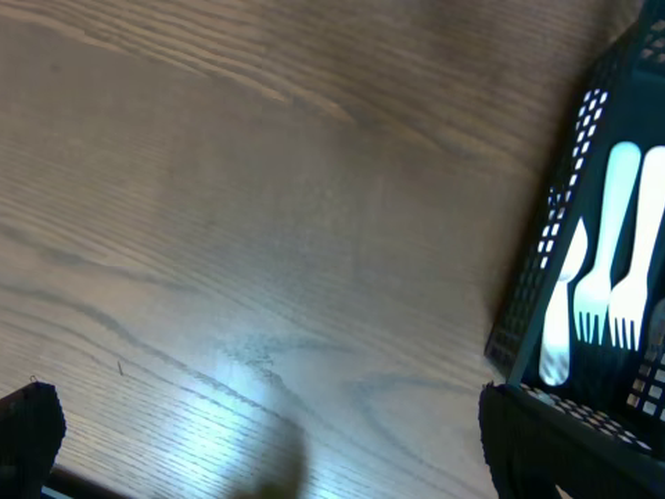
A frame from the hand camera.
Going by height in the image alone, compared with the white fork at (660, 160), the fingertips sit lower.
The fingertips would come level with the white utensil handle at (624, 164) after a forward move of 27.5 centimetres.
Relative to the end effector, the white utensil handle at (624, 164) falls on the right.
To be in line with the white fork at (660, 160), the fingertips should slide 31.0 centimetres to the right.
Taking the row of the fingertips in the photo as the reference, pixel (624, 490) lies below it.
